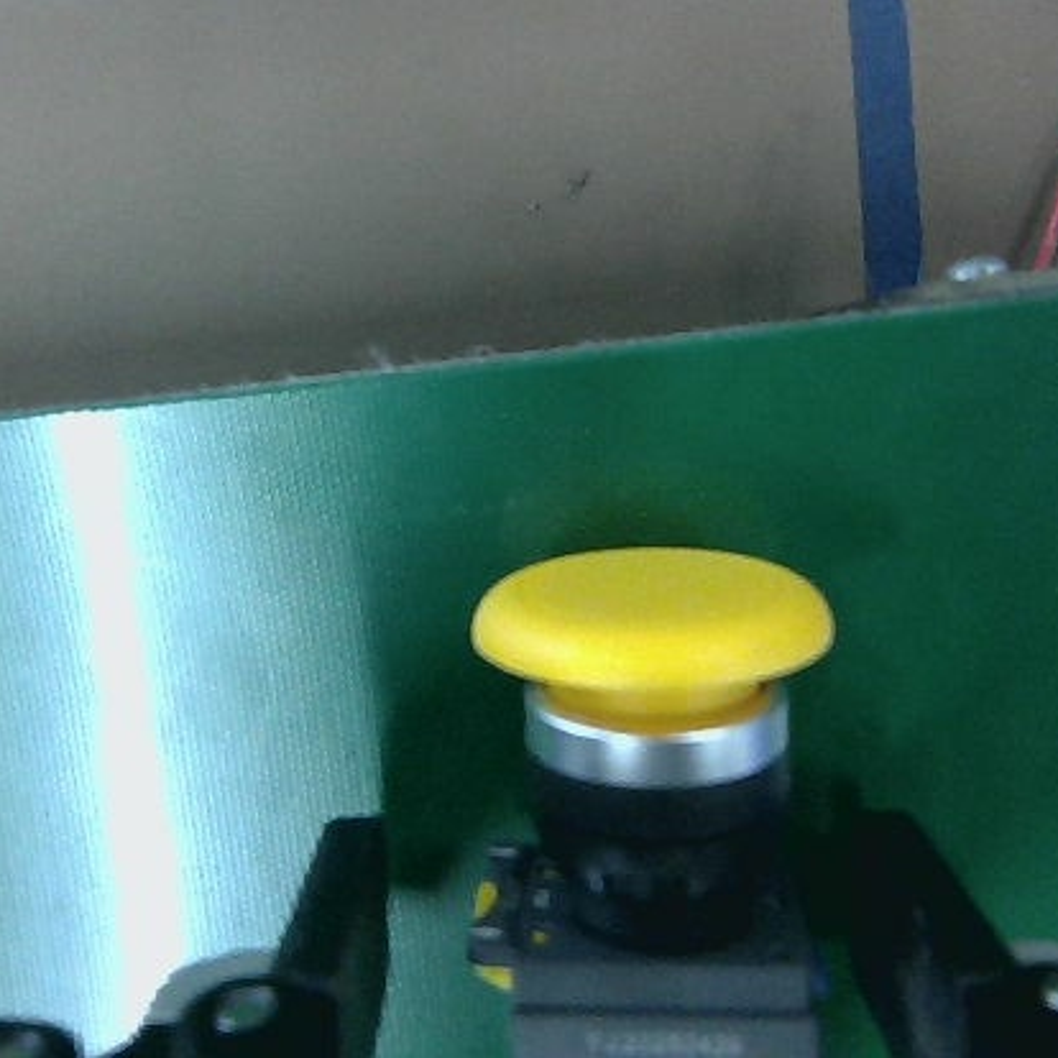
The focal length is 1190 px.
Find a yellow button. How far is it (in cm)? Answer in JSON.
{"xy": [640, 637], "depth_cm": 12.5}
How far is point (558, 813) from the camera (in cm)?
13.1
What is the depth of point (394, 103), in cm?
22.2
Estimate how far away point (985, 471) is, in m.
0.148
